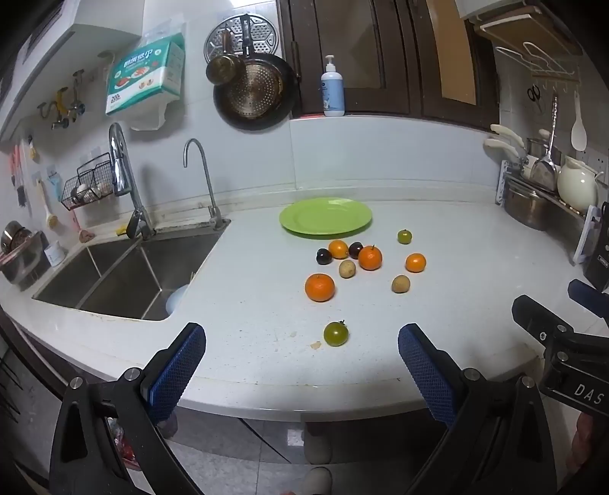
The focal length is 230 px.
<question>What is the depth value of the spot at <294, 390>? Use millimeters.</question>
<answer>219 millimeters</answer>
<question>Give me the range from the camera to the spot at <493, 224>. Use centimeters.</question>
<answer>49.2 centimeters</answer>
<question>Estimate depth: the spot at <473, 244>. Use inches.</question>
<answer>16.4 inches</answer>
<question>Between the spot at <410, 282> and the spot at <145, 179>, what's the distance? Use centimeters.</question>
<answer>83.2 centimeters</answer>
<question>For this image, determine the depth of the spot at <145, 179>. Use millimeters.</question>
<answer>643 millimeters</answer>
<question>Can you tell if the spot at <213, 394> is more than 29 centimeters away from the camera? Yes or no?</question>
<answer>No</answer>
